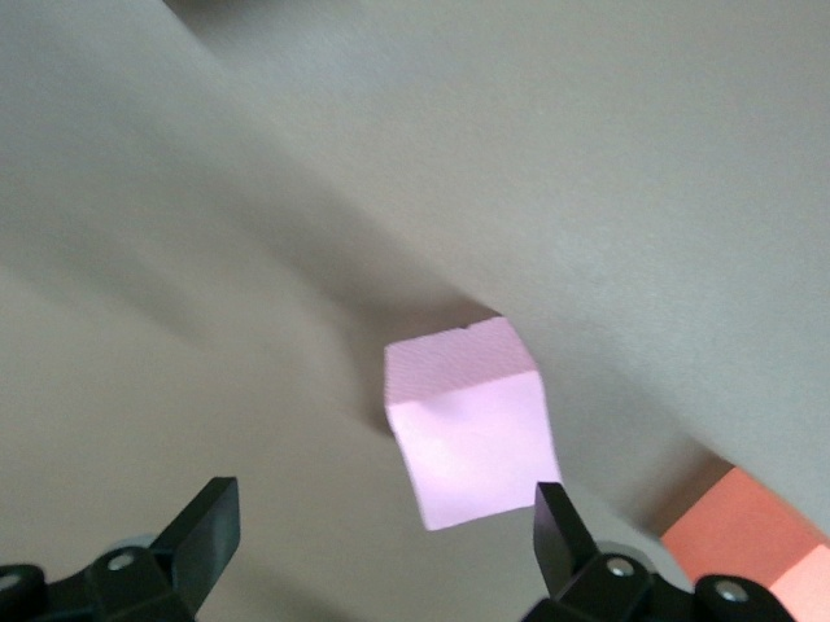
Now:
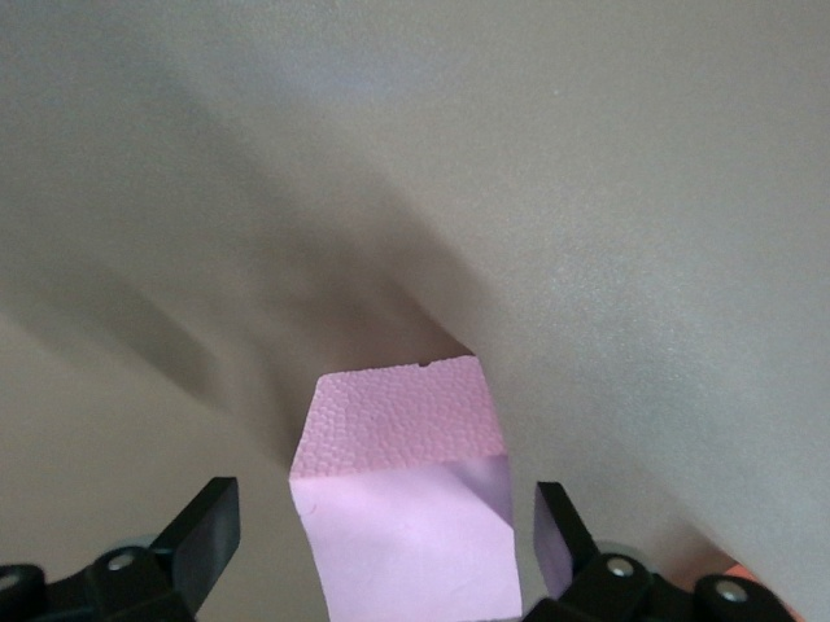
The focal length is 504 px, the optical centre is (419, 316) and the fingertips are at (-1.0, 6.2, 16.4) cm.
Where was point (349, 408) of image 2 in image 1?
[416, 361]
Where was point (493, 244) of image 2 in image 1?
[507, 229]
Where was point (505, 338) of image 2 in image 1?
[524, 300]
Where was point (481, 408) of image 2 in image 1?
[515, 347]
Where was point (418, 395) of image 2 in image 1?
[465, 346]
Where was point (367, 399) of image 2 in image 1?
[428, 354]
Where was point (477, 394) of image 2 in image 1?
[510, 339]
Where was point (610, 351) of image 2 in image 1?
[606, 301]
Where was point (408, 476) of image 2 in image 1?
[469, 394]
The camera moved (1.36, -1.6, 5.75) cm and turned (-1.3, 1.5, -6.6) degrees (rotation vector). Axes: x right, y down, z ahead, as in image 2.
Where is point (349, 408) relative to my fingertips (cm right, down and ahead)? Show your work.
Match in image 1: (416, 361)
Lens distortion: small
With the camera's turn undone = (416, 361) rotated by (1.3, -1.5, 6.6) degrees = (398, 348)
Shift in y = 348 - 408 = -60 px
Pixels from centre = 348 - 316 = 32 px
Depth = (focal length * move down - pixels from centre * move ahead) / shift = (504 * (-1.6) - 32 * 5.75) / (-60) = (-806.4 - 184) / (-60) = -990.4 / (-60) = 16.5 cm
Right of the camera = (x - centre x) * depth / focal length = (349 - 419) * 16.5 / 504 = -2.3 cm
Down from the camera = (y - centre y) * depth / focal length = (408 - 316) * 16.5 / 504 = 3.0 cm
From the fingertips = (right, down, depth) - fingertips = (-2.3, 3.0, 16.5) - (-1.0, 6.2, 16.4) = (-1.3, -3.2, 0.1) cm
Between the fingers? no
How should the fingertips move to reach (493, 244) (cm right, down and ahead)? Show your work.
Match in image 1: (507, 229)
Lens distortion: small, but the shift is too small to rely on once the turn is undone
Depth by eye: about 17.3 cm
Right of the camera = (x - centre x) * depth / focal length = (493 - 419) * 17.3 / 504 = 2.5 cm
Down from the camera = (y - centre y) * depth / focal length = (244 - 316) * 17.3 / 504 = -2.5 cm
From the fingertips = (right, down, depth) - fingertips = (2.5, -2.5, 17.3) - (-1.0, 6.2, 16.4) = (3.5, -8.7, 0.9) cm
Between the fingers? no
